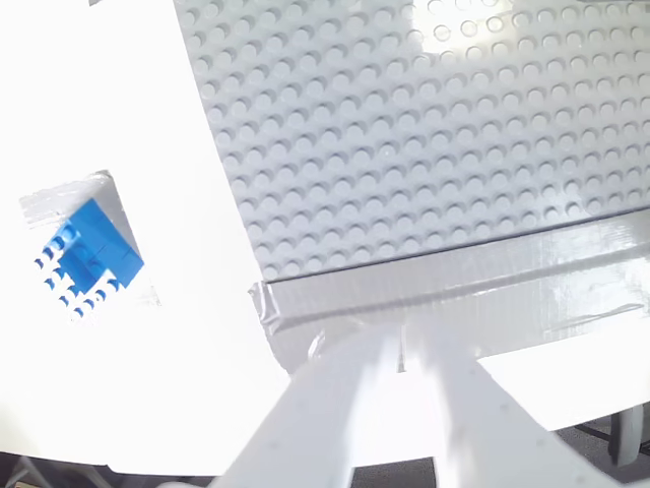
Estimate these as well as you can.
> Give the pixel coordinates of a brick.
x=88, y=257
